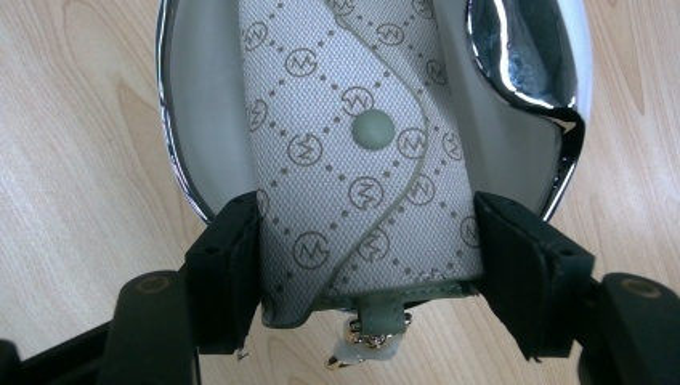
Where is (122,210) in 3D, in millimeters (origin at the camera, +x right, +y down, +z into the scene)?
(-109, 9, 175)

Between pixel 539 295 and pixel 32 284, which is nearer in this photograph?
pixel 539 295

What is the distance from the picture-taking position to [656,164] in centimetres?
23.2

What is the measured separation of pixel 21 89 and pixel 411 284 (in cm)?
19.5

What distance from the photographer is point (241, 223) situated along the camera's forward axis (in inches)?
3.09

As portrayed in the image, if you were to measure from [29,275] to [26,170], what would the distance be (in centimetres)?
5.1

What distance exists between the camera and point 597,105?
218 mm

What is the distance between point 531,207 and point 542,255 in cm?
2.7

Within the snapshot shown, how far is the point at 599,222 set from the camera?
22.9cm

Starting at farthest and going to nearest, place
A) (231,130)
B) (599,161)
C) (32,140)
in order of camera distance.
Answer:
(599,161) > (32,140) > (231,130)

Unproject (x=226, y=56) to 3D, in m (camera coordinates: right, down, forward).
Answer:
(-0.038, -0.047, 0.119)

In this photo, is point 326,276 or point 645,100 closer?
point 326,276

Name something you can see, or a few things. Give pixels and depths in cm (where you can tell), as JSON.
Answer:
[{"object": "round chrome-rimmed dish", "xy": [177, 161], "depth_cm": 11.2}, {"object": "small patterned pouch", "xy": [353, 161], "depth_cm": 8.4}, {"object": "small clasp", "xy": [361, 340]}]

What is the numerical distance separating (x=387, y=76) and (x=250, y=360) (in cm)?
17.6

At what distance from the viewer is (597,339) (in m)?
0.064

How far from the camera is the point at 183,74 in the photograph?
0.368 feet

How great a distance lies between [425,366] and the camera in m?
0.218

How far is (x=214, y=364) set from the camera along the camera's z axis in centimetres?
19.2
